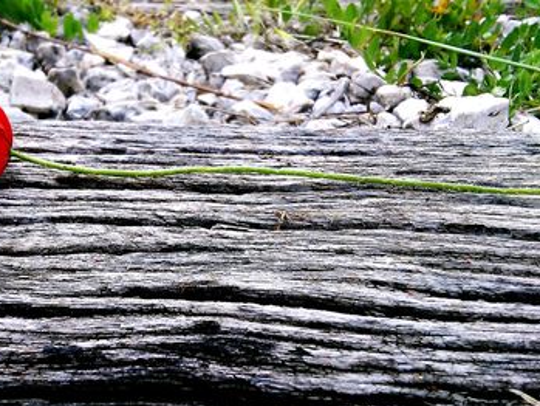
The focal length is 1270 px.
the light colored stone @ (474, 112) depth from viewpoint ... 65.7 cm
